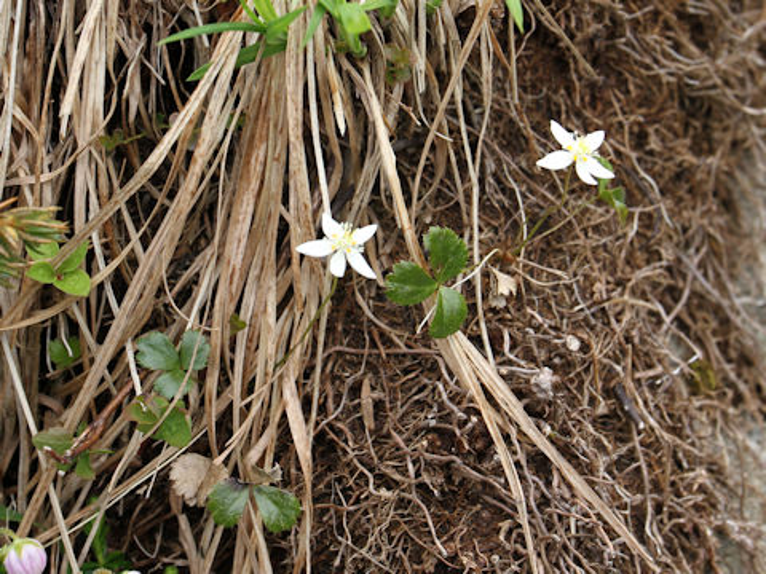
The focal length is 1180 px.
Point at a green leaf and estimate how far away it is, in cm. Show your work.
Pixel: (214, 31)
Edge pixels: (158, 42), (262, 24)
Size in pixels = √((262 − 158)² + (42 − 24)²) = 106 px
Actual size ≈ 1.8 cm
Distance from the camera = focal length × actual size ÷ size in pixels = 1180 × 1.8 ÷ 106 = 20.0 cm
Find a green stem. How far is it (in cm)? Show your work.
Pixel: (308, 326)
Edge pixels: (275, 373), (337, 278)
Size in pixels = √((337 − 275)² + (373 − 278)²) = 113 px
Actual size ≈ 2.0 cm
Distance from the camera = focal length × actual size ÷ size in pixels = 1180 × 2.0 ÷ 113 = 20.9 cm
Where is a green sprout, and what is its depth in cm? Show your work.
Pixel: (434, 281)
Edge pixels: (433, 335), (436, 227)
Size in pixels = √((436 − 433)² + (335 − 227)²) = 108 px
Actual size ≈ 1.9 cm
Distance from the camera = focal length × actual size ÷ size in pixels = 1180 × 1.9 ÷ 108 = 20.8 cm
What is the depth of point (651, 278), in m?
0.246
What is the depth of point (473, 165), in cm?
22.8
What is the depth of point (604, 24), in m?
0.245
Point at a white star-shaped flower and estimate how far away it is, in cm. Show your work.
Pixel: (342, 246)
Edge pixels: (300, 244), (374, 271)
Size in pixels = √((374 − 300)² + (271 − 244)²) = 79 px
Actual size ≈ 1.3 cm
Distance from the camera = focal length × actual size ÷ size in pixels = 1180 × 1.3 ÷ 79 = 19.4 cm
